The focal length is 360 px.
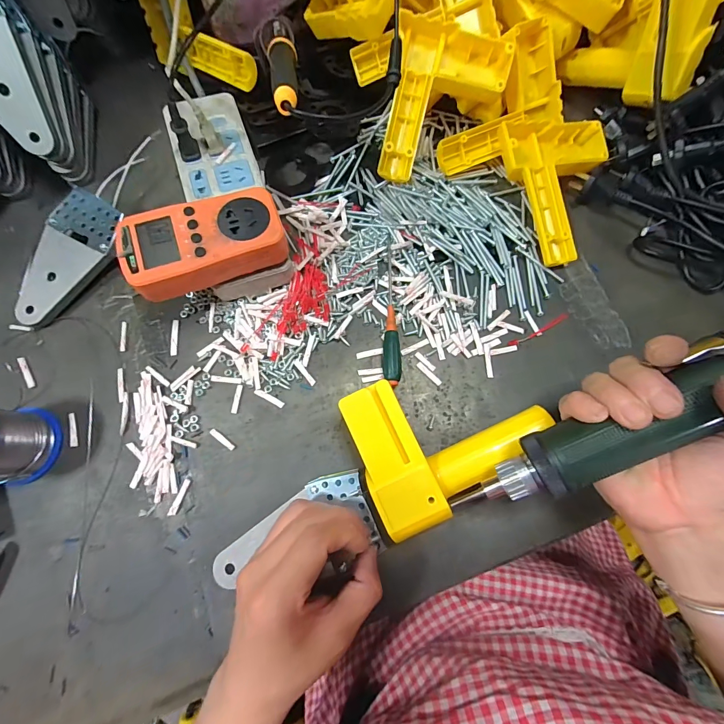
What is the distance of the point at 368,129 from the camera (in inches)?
15.31

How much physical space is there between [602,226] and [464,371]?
22.8 cm

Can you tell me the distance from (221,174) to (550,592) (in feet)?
1.690

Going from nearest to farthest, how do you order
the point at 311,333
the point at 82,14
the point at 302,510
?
the point at 302,510 < the point at 311,333 < the point at 82,14

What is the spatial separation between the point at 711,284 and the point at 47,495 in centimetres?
65.2

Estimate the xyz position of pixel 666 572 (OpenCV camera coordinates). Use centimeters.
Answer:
(19.8, 13.7, 23.1)

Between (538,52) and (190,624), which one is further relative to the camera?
(538,52)

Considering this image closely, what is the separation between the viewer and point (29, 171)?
1.253 ft

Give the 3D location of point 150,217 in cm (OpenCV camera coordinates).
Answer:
(-17.4, -11.9, 29.2)

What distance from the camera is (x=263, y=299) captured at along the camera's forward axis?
0.339 meters

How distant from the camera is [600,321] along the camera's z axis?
0.347 metres

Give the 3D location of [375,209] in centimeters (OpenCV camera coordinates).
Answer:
(1.4, -15.9, 37.0)

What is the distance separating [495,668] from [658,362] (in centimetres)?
22.0

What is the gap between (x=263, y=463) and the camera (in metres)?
0.309

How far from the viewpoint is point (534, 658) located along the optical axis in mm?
271

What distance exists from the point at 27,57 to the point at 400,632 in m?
0.621

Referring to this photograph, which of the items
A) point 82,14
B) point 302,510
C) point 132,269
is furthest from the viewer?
point 82,14

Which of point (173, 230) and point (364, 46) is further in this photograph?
point (364, 46)

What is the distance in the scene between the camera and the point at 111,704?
269mm

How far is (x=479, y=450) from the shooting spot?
0.875 ft

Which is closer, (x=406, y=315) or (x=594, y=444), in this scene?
(x=594, y=444)

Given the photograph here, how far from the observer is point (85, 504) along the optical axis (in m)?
0.304

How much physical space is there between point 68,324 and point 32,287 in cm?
4.6
